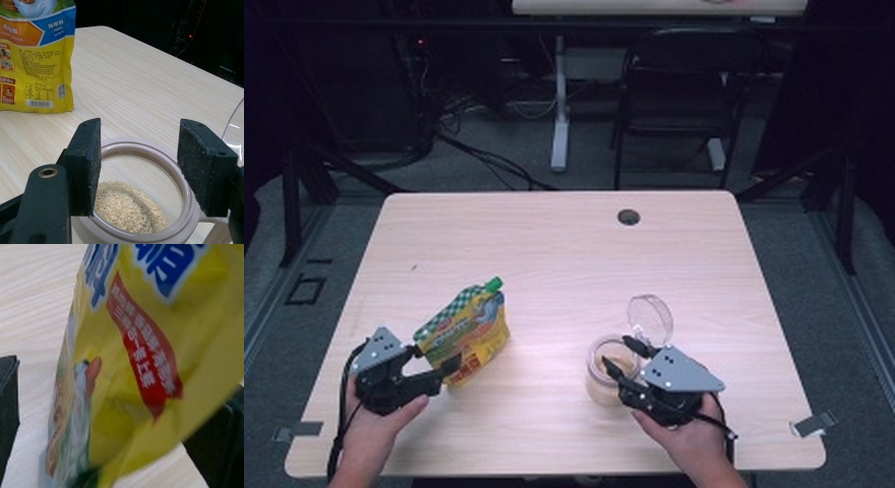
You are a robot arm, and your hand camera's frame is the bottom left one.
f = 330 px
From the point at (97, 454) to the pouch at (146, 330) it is 36 mm.
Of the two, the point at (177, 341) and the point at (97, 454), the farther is the point at (97, 454).
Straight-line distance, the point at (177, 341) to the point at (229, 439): 30 mm.
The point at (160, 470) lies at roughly 196 mm from the camera.
